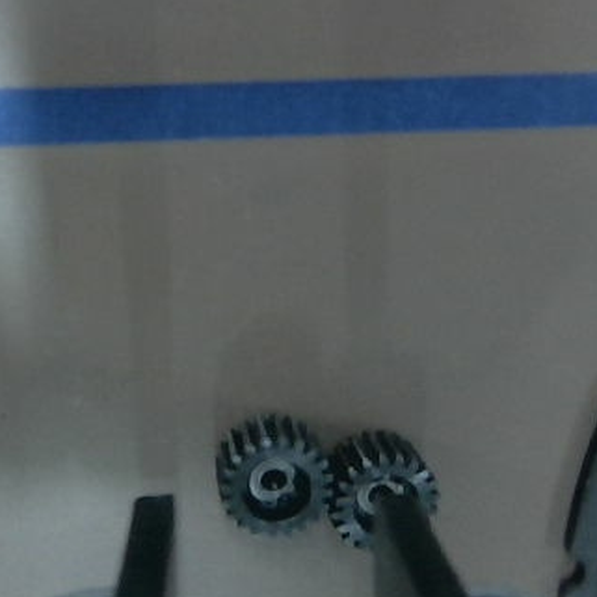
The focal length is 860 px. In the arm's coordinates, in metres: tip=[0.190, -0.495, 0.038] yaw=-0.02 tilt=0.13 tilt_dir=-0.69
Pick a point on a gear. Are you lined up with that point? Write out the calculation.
Gear: at (270, 465)
Where the gripper would land: (256, 489)
Offset right in the picture ≈ 0.003 m
Offset up in the picture ≈ 0.005 m
Picture right, in the arm's axes = (cos(yaw), sin(yaw)) = (cos(-0.02), sin(-0.02)) = (1.000, -0.020)
Picture up, in the arm's axes = (-sin(yaw), cos(yaw)) = (0.020, 1.000)
Move = offset right × picture right + offset up × picture up = 0.003 × (1.000, -0.020) + 0.005 × (0.020, 1.000) = (0.003, 0.005) m
Target = tip + move = (0.190, -0.495) + (0.003, 0.005) = (0.193, -0.490) m
Length of the move = √(0.003² + 0.005²) = 0.006 m
Lined up (within 0.02 m)? 0.006 < 0.02, so yes
